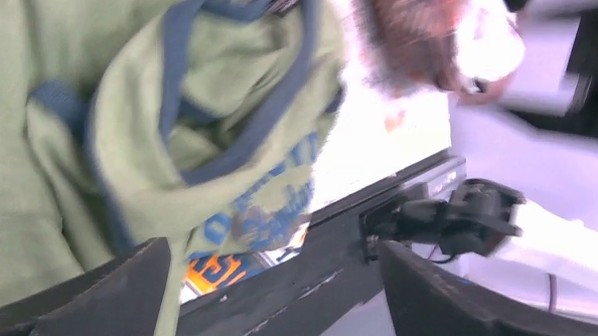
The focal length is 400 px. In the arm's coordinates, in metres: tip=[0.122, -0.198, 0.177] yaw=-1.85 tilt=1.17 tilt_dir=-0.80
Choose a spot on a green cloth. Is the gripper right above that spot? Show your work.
Green cloth: pixel (59, 197)
Going straight down, the gripper lands at: (87, 236)
Offset right in the picture ≈ -0.033 m
Offset up in the picture ≈ 0.022 m
Picture right, in the arm's axes = (cos(yaw), sin(yaw)) = (cos(-1.85), sin(-1.85)) = (-0.276, -0.961)
Picture up, in the arm's axes = (-sin(yaw), cos(yaw)) = (0.961, -0.276)
Move = offset right × picture right + offset up × picture up = -0.033 × (-0.276, -0.961) + 0.022 × (0.961, -0.276) = (0.030, 0.026) m
Target = tip + move = (0.122, -0.198) + (0.030, 0.026) = (0.152, -0.172) m
Length of the move = √(0.030² + 0.026²) = 0.040 m
Lined up (within 0.02 m)? 0.040 ≥ 0.02, so no
